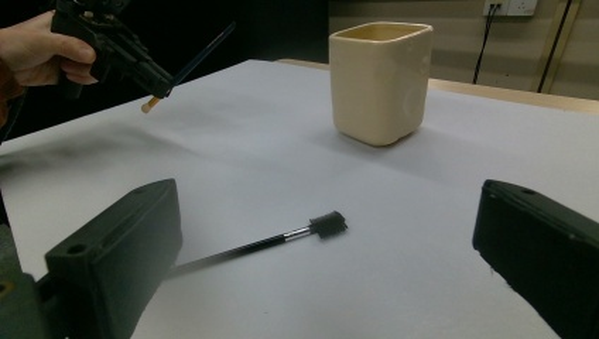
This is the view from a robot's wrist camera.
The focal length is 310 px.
- How wide is the cup located at column 379, row 51, so I know how far to open the claw (cm)?
- 9.8 centimeters wide.
- From this vantage point, how far off is the cup located at column 379, row 51 (cm)?
- Roughly 26.8 centimeters from the viewpoint.
- Depth reading at the black brush located at column 327, row 225 (cm)?
- Close to 23.9 centimeters.
- Now find how far the cup located at column 379, row 51 is from the black brush located at column 327, row 225. Use cm.
- I get 15.7 centimeters.
- what length is the cup located at column 379, row 51
Use cm.
- Looks like 13.8 centimeters.
